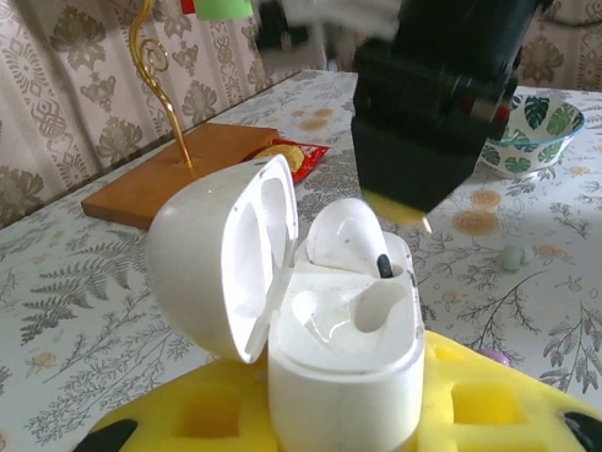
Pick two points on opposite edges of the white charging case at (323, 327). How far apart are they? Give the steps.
Actual size ≈ 4.5 cm
Edge pixels: (204, 178), (411, 438)
Apparent size = sqrt((411 - 204)^2 + (438 - 178)^2) = 332 px
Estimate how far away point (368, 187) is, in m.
0.233
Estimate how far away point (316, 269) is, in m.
0.075
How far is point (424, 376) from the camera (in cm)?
6.9
